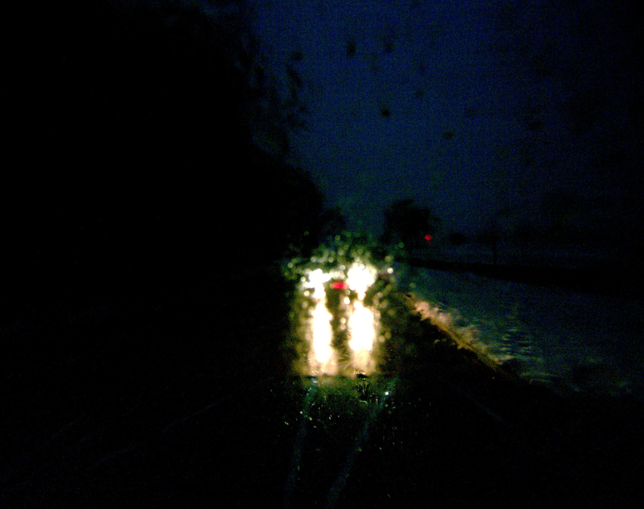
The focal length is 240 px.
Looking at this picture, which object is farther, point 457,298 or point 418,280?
point 418,280

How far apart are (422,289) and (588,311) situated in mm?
3831

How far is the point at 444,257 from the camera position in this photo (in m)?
28.0

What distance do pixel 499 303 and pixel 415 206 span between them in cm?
4036

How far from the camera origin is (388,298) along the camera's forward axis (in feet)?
26.3

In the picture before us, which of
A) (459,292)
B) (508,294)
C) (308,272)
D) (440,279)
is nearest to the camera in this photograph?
(508,294)

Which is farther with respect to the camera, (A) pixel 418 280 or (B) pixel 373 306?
(A) pixel 418 280

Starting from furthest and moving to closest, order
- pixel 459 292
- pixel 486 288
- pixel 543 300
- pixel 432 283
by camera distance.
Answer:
pixel 432 283 > pixel 486 288 > pixel 459 292 > pixel 543 300

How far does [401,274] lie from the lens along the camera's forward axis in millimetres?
12858

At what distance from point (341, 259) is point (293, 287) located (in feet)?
12.4

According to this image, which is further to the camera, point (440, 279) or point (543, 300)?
point (440, 279)

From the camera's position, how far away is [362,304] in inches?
291

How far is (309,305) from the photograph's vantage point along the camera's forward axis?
7.46 m

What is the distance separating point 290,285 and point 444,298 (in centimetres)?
679

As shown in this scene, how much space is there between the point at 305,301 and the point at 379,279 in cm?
571

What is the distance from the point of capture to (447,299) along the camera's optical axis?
6673mm

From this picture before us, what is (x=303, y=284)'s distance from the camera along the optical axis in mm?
11770

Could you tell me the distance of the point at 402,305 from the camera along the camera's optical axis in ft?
23.0

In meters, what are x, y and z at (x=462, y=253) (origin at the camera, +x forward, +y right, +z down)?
(26.54, 15.21, -0.13)

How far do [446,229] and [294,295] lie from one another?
2246cm

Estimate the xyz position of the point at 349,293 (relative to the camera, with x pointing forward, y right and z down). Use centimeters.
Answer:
(781, 89, 126)

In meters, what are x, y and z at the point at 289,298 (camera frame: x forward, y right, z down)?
(8.72, -1.17, 1.58)

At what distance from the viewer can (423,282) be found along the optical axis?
9600 millimetres
